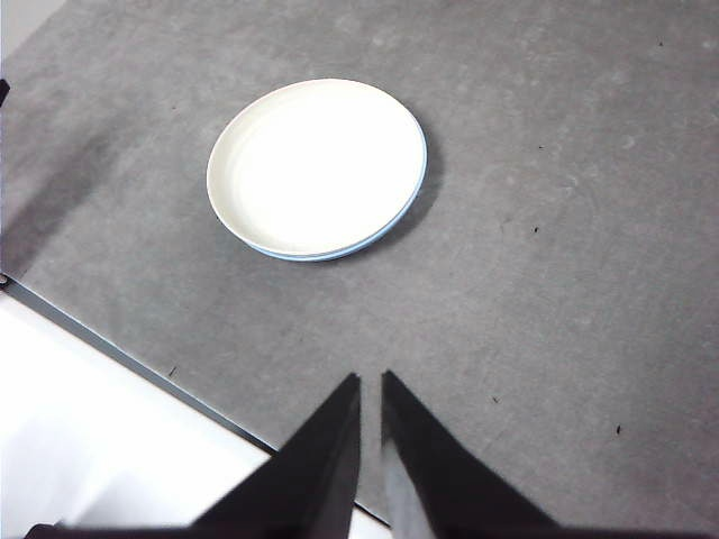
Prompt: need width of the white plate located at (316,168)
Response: Approx. 19.6 cm

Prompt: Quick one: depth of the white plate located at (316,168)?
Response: Approx. 49.2 cm

